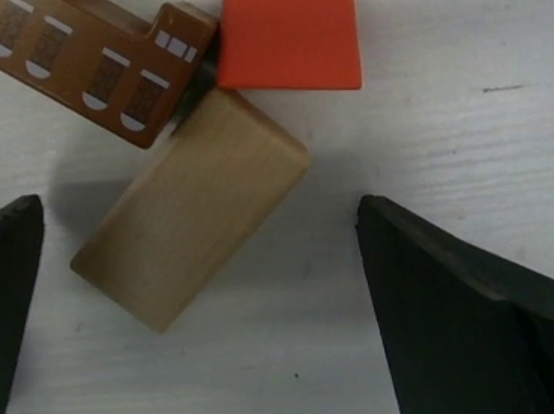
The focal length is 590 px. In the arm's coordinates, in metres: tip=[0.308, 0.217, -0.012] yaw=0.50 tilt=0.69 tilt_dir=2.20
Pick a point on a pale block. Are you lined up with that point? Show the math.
Pale block: at (213, 180)
Where the gripper would land if it went straight down: (206, 200)
Error right in the picture: about 0.003 m
Error up in the picture: about 0.009 m
Picture right, in the arm's axes = (cos(yaw), sin(yaw)) = (cos(0.50), sin(0.50)) = (0.878, 0.479)
Picture up, in the arm's axes = (-sin(yaw), cos(yaw)) = (-0.479, 0.878)
Move = error right * picture right + error up * picture up = 0.003 * (0.878, 0.479) + 0.009 * (-0.479, 0.878) = (-0.002, 0.009) m
New position = tip + move = (0.308, 0.217) + (-0.002, 0.009) = (0.306, 0.226) m
Distance to move = sqrt((-0.002)^2 + 0.009^2) = 0.009 m
Lined up (within 0.02 m)? 0.009 < 0.02, so yes
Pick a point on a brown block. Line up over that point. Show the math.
Brown block: at (90, 38)
Where the gripper would land if it went straight down: (206, 200)
Error right in the picture: about -0.020 m
Error up in the picture: about 0.042 m
Picture right, in the arm's axes = (cos(yaw), sin(yaw)) = (cos(0.50), sin(0.50)) = (0.878, 0.479)
Picture up, in the arm's axes = (-sin(yaw), cos(yaw)) = (-0.479, 0.878)
Move = error right * picture right + error up * picture up = -0.020 * (0.878, 0.479) + 0.042 * (-0.479, 0.878) = (-0.038, 0.027) m
New position = tip + move = (0.308, 0.217) + (-0.038, 0.027) = (0.270, 0.244) m
Distance to move = sqrt((-0.038)^2 + 0.027^2) = 0.047 m
Lined up before the move (within 0.02 m)? 0.047 >= 0.02, so no
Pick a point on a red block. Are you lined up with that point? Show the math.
Red block: at (290, 23)
Where the gripper would land if it went straight down: (206, 200)
Error right in the picture: about 0.020 m
Error up in the picture: about 0.044 m
Picture right, in the arm's axes = (cos(yaw), sin(yaw)) = (cos(0.50), sin(0.50)) = (0.878, 0.479)
Picture up, in the arm's axes = (-sin(yaw), cos(yaw)) = (-0.479, 0.878)
Move = error right * picture right + error up * picture up = 0.020 * (0.878, 0.479) + 0.044 * (-0.479, 0.878) = (-0.004, 0.048) m
New position = tip + move = (0.308, 0.217) + (-0.004, 0.048) = (0.304, 0.265) m
Distance to move = sqrt((-0.004)^2 + 0.048^2) = 0.048 m
Lined up (within 0.02 m)? 0.048 >= 0.02, so no
